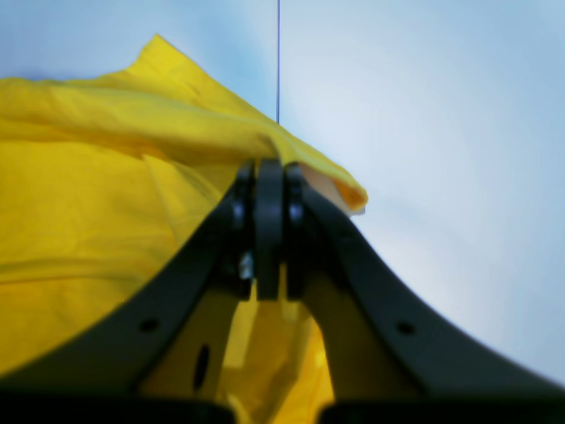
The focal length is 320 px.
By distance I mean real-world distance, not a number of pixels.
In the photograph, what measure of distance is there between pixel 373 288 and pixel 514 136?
0.196 metres

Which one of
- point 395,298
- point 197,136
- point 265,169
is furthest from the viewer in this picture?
point 197,136

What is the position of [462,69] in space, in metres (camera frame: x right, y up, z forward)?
(0.115, 0.091, 0.207)

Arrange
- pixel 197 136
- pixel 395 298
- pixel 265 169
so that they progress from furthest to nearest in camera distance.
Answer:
pixel 197 136 → pixel 265 169 → pixel 395 298

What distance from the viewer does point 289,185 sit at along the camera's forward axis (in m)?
0.097

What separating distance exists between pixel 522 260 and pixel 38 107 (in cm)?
30.7

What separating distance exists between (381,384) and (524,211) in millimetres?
196

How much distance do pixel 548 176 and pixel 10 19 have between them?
1.339 ft

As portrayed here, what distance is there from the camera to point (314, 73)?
219 millimetres

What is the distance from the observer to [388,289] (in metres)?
0.065

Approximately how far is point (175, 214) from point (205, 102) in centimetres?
8.1

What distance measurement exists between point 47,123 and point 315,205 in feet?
0.634

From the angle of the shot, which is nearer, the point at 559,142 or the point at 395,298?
the point at 395,298

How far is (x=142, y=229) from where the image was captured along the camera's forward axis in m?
0.196

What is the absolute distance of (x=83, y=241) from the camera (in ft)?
0.651

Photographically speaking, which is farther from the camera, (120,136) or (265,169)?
(120,136)

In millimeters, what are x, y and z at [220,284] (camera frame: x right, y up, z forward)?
(-15, -17, 76)

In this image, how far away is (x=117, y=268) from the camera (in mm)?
196

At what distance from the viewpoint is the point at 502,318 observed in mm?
198

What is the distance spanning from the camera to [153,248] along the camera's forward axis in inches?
7.66

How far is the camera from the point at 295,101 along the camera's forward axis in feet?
0.723

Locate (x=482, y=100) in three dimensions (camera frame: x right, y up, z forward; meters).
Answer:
(0.126, 0.070, 0.205)

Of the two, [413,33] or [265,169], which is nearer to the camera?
[265,169]
